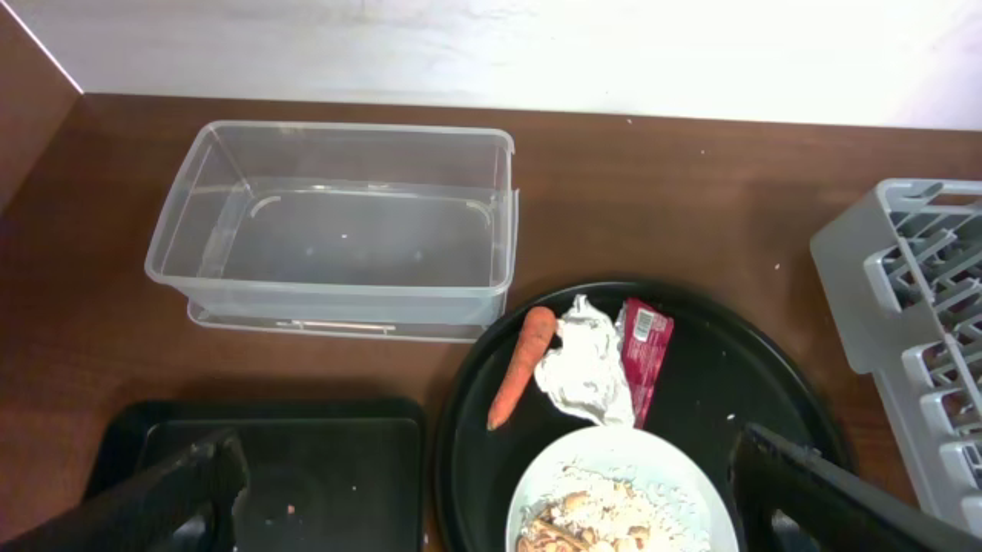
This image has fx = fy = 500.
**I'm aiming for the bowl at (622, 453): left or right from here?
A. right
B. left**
A

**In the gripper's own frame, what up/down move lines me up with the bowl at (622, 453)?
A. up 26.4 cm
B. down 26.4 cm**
B

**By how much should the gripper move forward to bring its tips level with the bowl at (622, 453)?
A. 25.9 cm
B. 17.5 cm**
A

